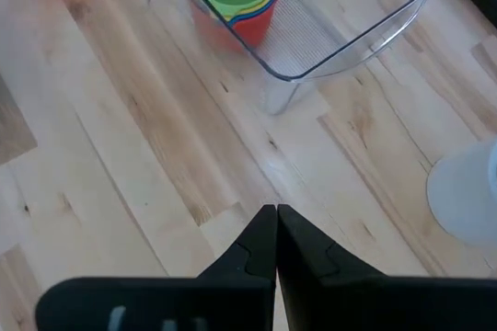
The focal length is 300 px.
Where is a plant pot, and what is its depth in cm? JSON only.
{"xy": [474, 214], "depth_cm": 24.2}
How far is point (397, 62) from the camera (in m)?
0.327
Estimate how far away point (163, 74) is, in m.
0.306
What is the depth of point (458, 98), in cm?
32.2
